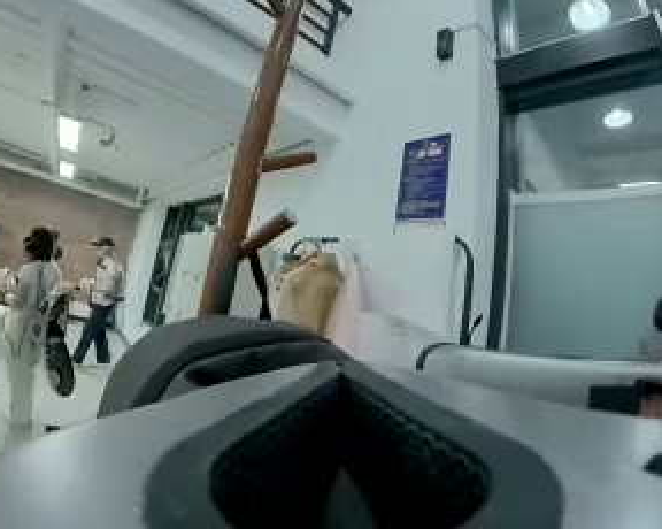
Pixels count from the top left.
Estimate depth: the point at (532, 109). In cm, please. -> Close to 174.0 cm.
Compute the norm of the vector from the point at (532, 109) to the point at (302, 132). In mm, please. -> 1555 mm or so.
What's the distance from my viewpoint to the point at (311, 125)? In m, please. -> The camera is 2.241 m from the point at (311, 125).
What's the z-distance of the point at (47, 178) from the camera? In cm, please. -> Estimated at 457.4 cm.
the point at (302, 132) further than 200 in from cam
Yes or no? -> No.
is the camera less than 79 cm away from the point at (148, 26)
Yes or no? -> No.
